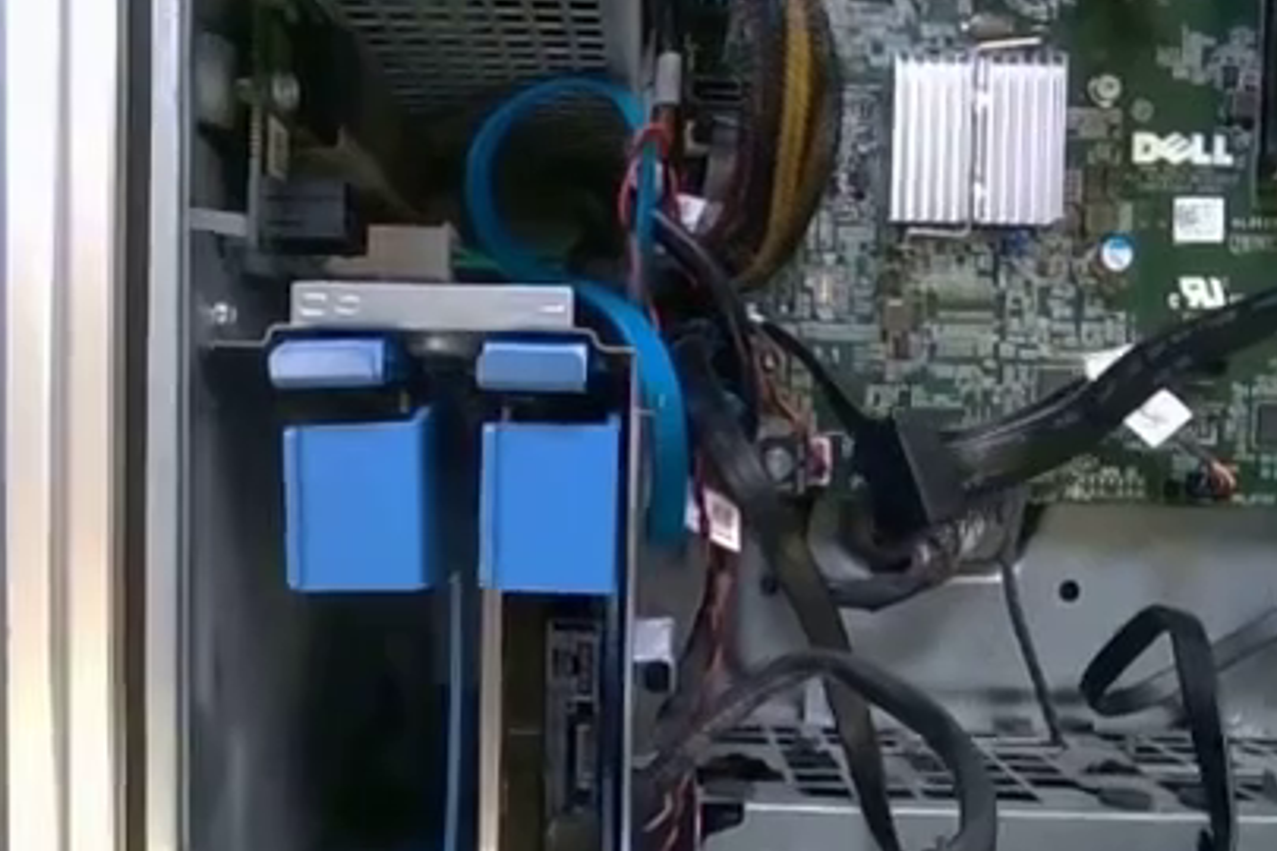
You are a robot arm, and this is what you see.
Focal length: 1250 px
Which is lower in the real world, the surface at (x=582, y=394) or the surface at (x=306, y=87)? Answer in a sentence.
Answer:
Of the surface at (x=582, y=394) and the surface at (x=306, y=87), the surface at (x=306, y=87) is lower.
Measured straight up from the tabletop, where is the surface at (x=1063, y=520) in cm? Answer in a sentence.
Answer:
The surface at (x=1063, y=520) is 0.0 cm above the tabletop.
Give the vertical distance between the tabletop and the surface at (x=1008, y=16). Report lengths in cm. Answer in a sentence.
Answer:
Relative to the tabletop, the height of the surface at (x=1008, y=16) is 1.6 cm.
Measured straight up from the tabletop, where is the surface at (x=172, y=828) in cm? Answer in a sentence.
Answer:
Relative to the tabletop, the height of the surface at (x=172, y=828) is 16.3 cm.
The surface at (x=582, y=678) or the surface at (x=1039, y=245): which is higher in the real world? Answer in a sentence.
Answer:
Of the surface at (x=582, y=678) and the surface at (x=1039, y=245), the surface at (x=582, y=678) is higher.
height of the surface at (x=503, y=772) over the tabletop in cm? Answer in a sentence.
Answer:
The surface at (x=503, y=772) is 14.6 cm above the tabletop.
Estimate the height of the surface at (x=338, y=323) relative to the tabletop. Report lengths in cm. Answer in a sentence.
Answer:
Measured up from the tabletop, the surface at (x=338, y=323) is at 15.3 cm.
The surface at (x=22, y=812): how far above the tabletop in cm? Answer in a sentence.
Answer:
Relative to the tabletop, the height of the surface at (x=22, y=812) is 0.0 cm.
